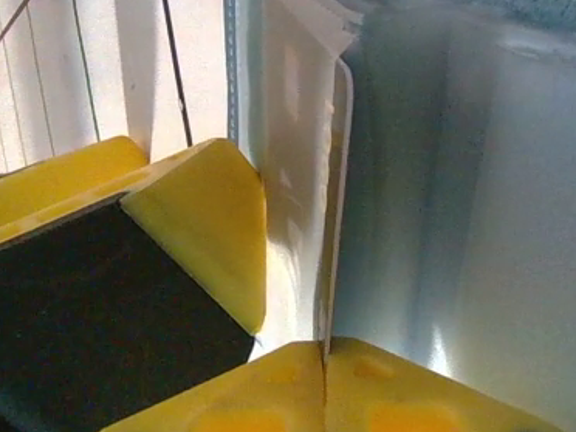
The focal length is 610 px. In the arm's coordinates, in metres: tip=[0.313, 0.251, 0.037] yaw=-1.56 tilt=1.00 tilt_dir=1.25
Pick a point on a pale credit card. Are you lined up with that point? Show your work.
Pale credit card: pixel (298, 135)
Where the gripper would land if lowered straight down: (435, 330)
Gap right in the picture: about -0.024 m
Gap up in the picture: about 0.033 m
Picture right, in the arm's axes = (cos(yaw), sin(yaw)) = (cos(-1.56), sin(-1.56)) = (0.011, -1.000)
Picture up, in the arm's axes = (-sin(yaw), cos(yaw)) = (1.000, 0.011)
Move = gap right * picture right + gap up * picture up = -0.024 * (0.011, -1.000) + 0.033 * (1.000, 0.011) = (0.033, 0.024) m
Goal = tip + move = (0.313, 0.251) + (0.033, 0.024) = (0.346, 0.275) m
Length of the move = sqrt(0.033^2 + 0.024^2) = 0.041 m
Lined up (within 0.02 m)? 0.041 >= 0.02, so no
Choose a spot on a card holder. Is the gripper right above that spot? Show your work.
Card holder: pixel (542, 3)
Where the gripper would land if lowered straight down: (435, 330)
Gap right in the picture: about 0.019 m
Gap up in the picture: about 0.055 m
Picture right, in the arm's axes = (cos(yaw), sin(yaw)) = (cos(-1.56), sin(-1.56)) = (0.011, -1.000)
Picture up, in the arm's axes = (-sin(yaw), cos(yaw)) = (1.000, 0.011)
Move = gap right * picture right + gap up * picture up = 0.019 * (0.011, -1.000) + 0.055 * (1.000, 0.011) = (0.055, -0.018) m
Goal = tip + move = (0.313, 0.251) + (0.055, -0.018) = (0.368, 0.233) m
Length of the move = sqrt(0.055^2 + (-0.018)^2) = 0.058 m
Lined up (within 0.02 m)? 0.058 >= 0.02, so no
